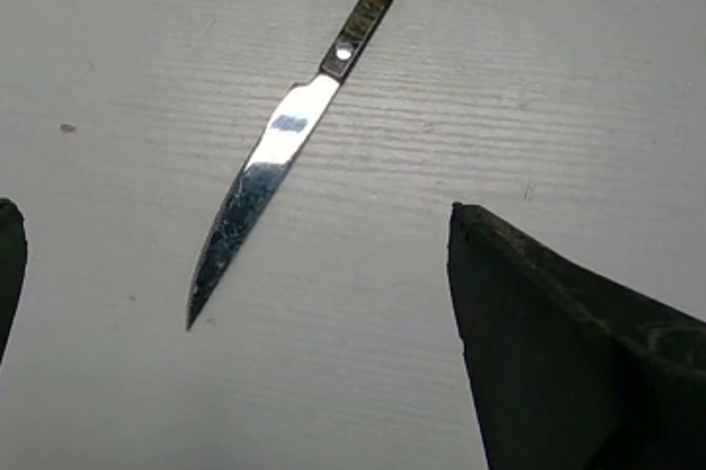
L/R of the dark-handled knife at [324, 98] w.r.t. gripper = right
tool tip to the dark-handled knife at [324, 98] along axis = 14 centimetres
